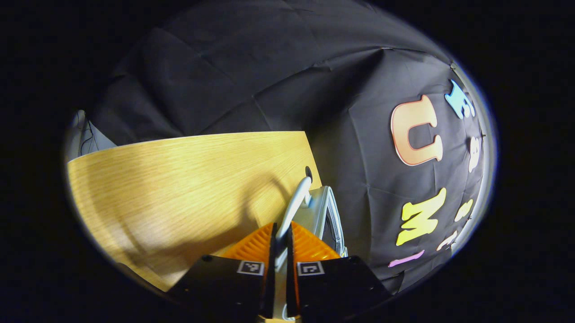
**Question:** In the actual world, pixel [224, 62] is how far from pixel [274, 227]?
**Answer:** Approx. 556mm

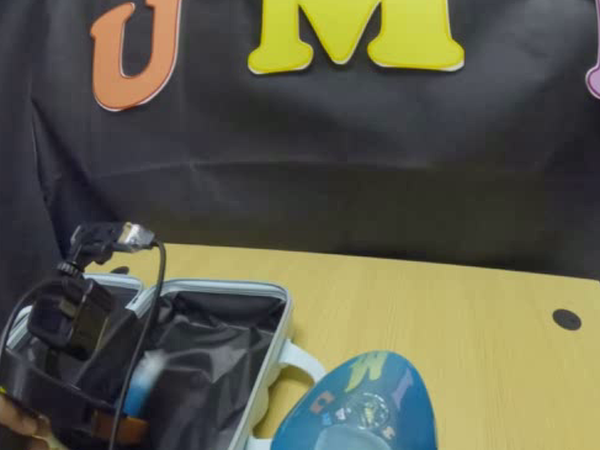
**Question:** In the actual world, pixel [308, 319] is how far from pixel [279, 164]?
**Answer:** Approx. 330mm

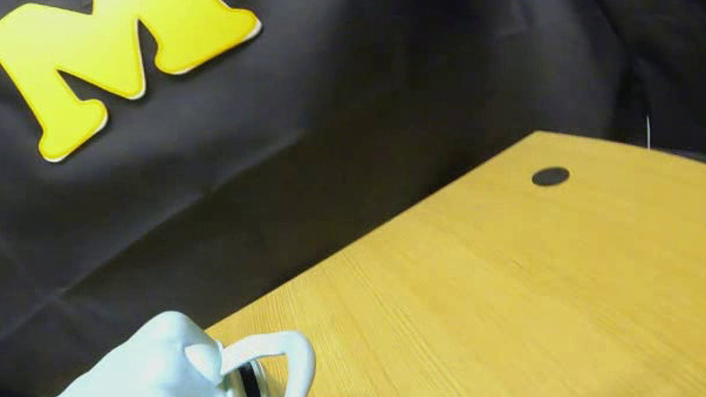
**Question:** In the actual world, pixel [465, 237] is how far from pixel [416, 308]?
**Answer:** Approx. 124mm

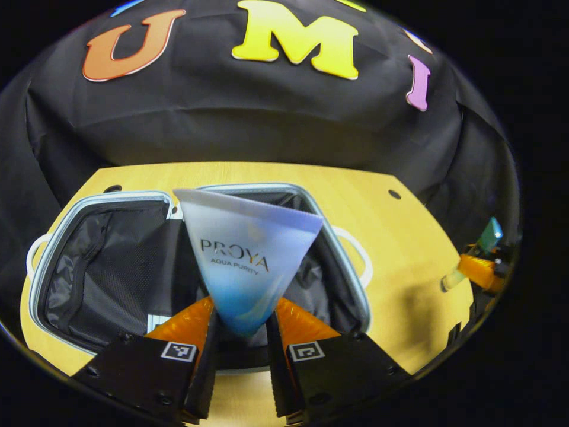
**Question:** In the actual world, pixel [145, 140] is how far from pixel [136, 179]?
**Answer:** Approx. 129mm

